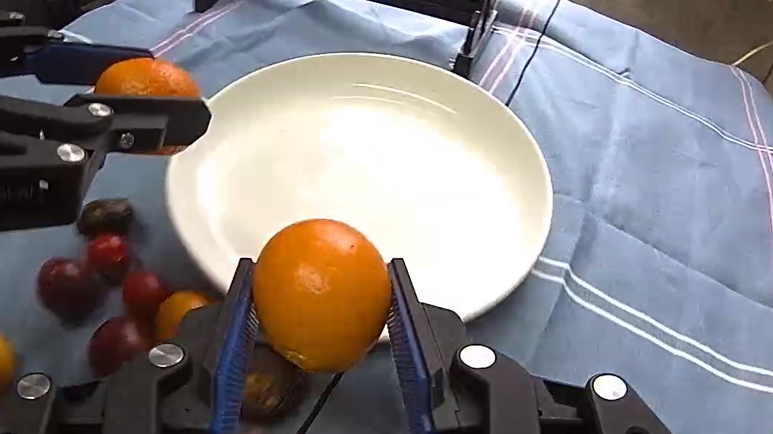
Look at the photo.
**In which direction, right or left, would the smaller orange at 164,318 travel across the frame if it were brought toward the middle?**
right

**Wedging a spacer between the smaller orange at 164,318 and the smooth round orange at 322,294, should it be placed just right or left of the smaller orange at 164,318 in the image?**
right

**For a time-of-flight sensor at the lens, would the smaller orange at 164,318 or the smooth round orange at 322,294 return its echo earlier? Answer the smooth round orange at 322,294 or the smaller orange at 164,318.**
the smooth round orange

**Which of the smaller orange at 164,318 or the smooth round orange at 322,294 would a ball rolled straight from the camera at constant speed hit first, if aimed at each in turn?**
the smooth round orange

